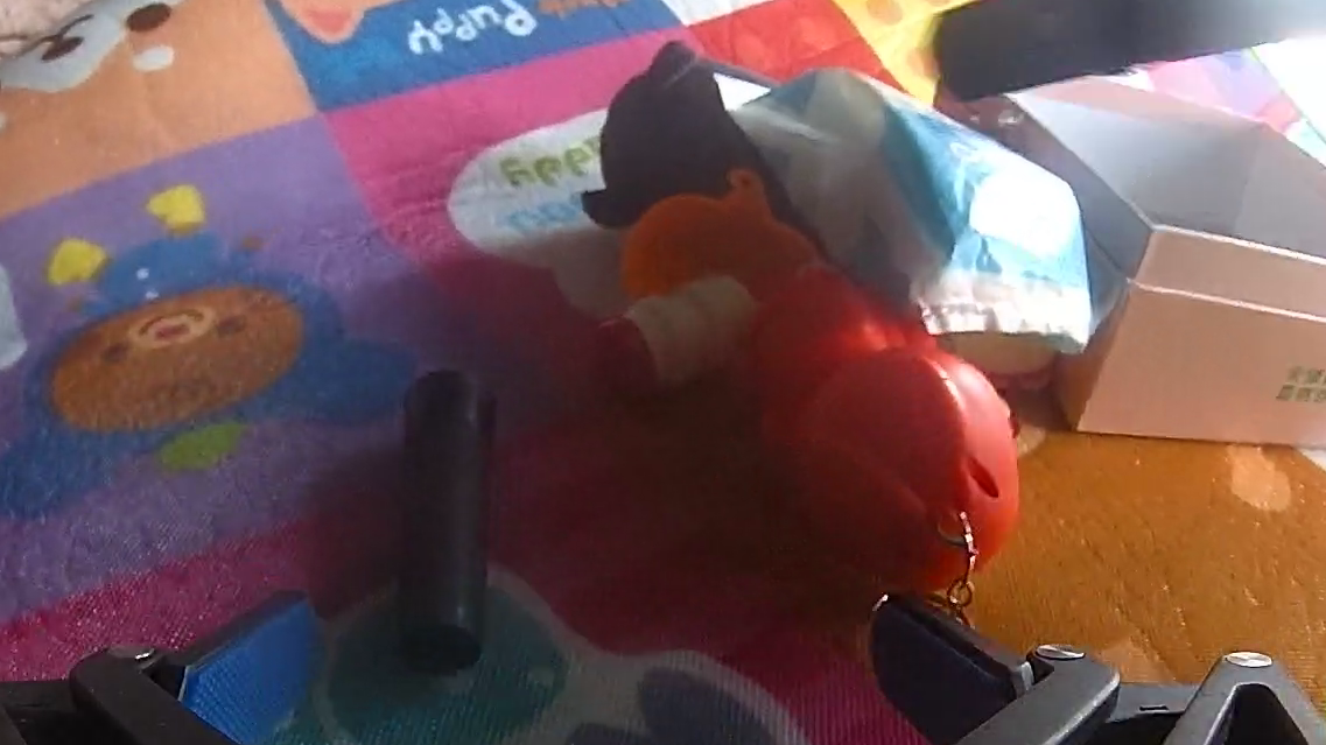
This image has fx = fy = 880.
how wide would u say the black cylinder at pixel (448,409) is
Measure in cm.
1.8 cm
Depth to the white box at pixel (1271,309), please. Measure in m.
0.209 m
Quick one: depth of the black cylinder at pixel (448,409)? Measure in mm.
203 mm
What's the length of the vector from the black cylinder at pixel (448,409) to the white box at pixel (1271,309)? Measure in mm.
245 mm
